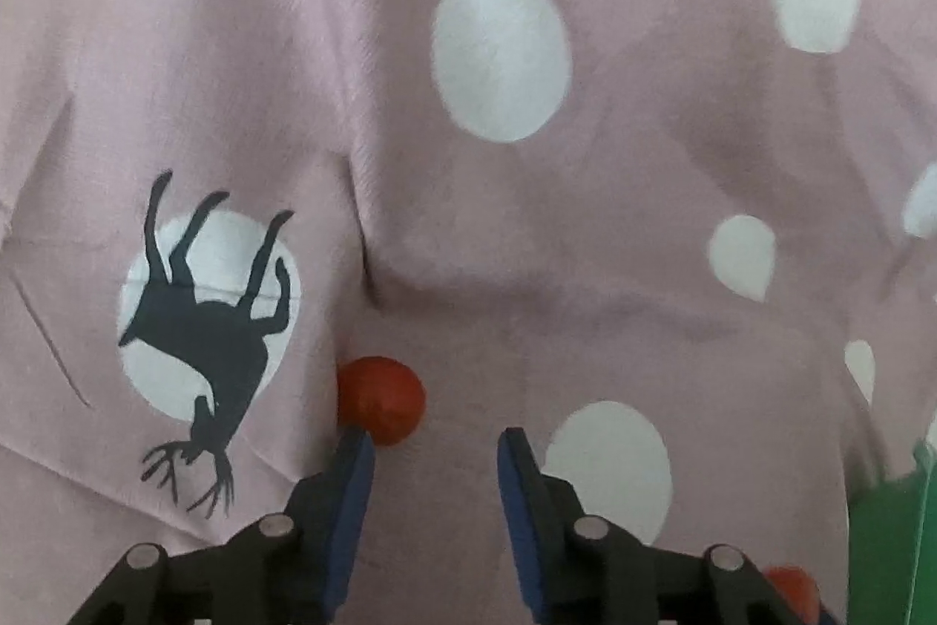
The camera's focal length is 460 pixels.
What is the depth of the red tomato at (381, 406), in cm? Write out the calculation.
True size ≈ 2.8 cm
Opposite edges: (381, 357), (381, 445)
Size in pixels = 445 − 357 = 88 px
Depth = focal length × true size ÷ size in pixels = 460 × 2.8 ÷ 88 = 14.6 cm
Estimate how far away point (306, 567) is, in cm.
7.1
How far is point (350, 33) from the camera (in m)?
0.117
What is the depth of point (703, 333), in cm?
19.2
